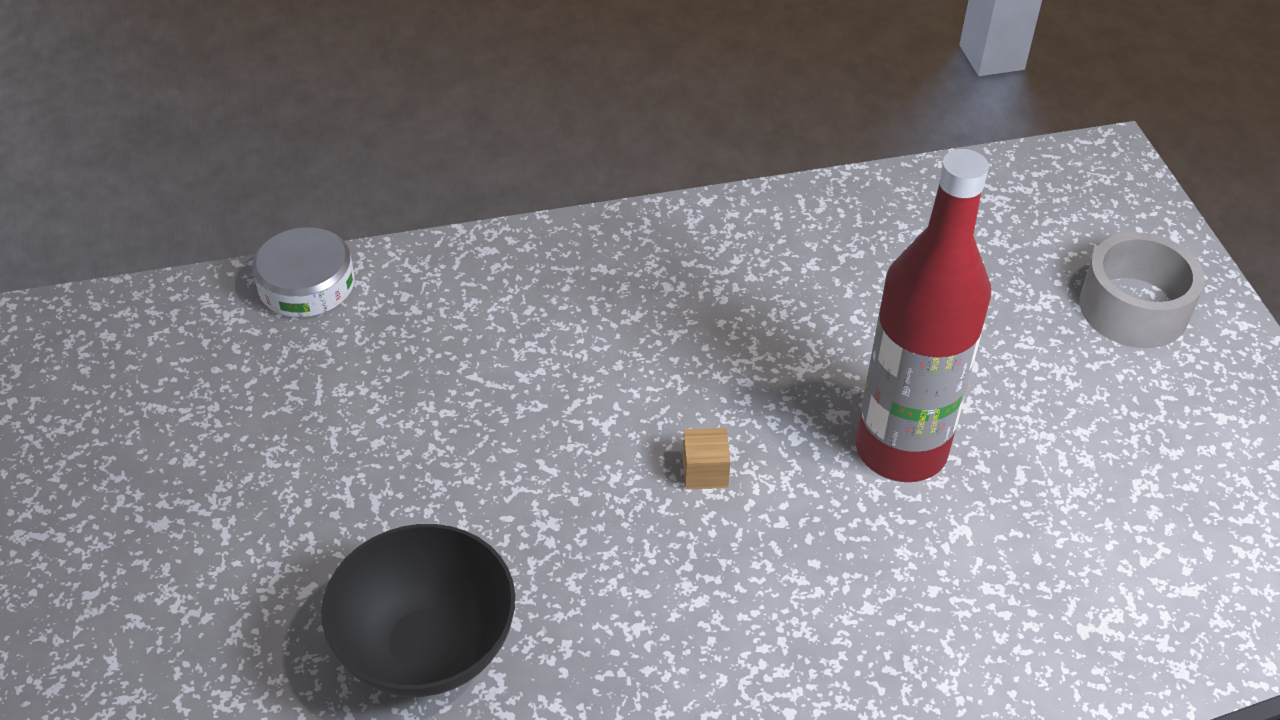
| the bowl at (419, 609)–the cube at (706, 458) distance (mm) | 247 |
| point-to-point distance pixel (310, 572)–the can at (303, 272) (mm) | 290 |
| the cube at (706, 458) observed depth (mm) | 1163 |
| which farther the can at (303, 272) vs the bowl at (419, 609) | can |
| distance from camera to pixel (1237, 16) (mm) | 2906 |
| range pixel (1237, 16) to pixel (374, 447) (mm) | 2306 |
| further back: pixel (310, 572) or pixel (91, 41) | pixel (91, 41) |
